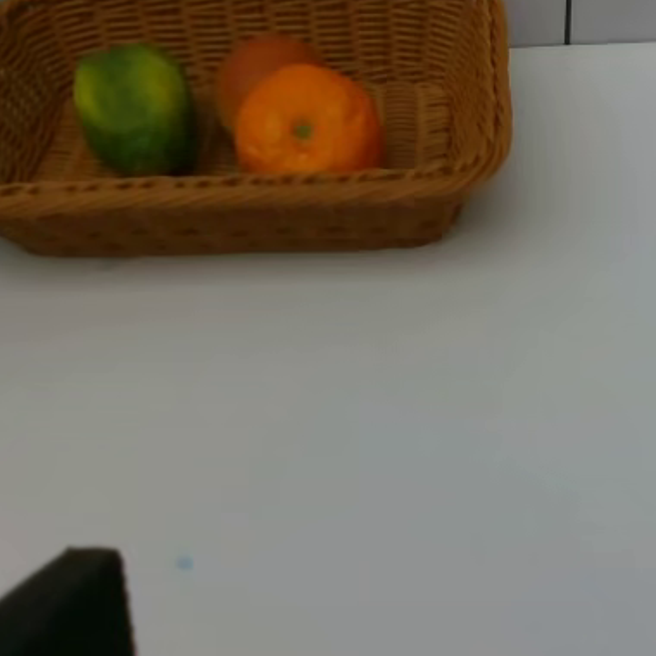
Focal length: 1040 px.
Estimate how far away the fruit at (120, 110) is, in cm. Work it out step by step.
Actual span ≈ 5.8 cm
Endpoints: (77, 115), (192, 104)
Span in pixels = √((192 − 77)² + (115 − 104)²) = 116 px
Depth = focal length × actual span ÷ span in pixels = 1040 × 5.8 ÷ 116 = 52.0 cm
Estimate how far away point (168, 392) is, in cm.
49.3
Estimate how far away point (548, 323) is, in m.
0.513
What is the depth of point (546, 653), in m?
0.393
